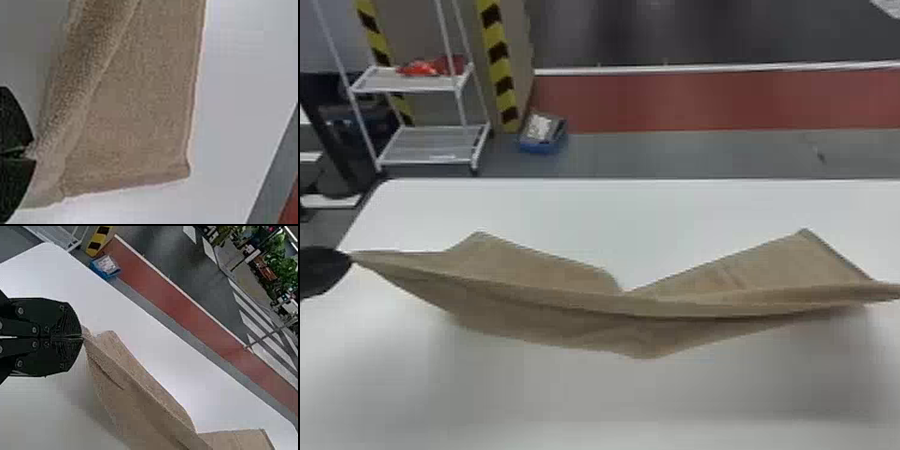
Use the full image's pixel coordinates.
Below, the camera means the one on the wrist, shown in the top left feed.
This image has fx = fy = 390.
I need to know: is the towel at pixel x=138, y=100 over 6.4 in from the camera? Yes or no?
Yes
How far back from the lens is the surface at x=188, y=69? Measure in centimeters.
Around 41.7 cm.
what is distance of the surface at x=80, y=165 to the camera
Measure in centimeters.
Roughly 36.3 cm from the viewpoint.
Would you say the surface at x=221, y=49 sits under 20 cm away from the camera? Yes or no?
No
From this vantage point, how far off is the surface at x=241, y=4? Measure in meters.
Looks like 0.464 m.
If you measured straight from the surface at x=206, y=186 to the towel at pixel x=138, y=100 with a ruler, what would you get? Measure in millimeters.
The distance is about 155 mm.
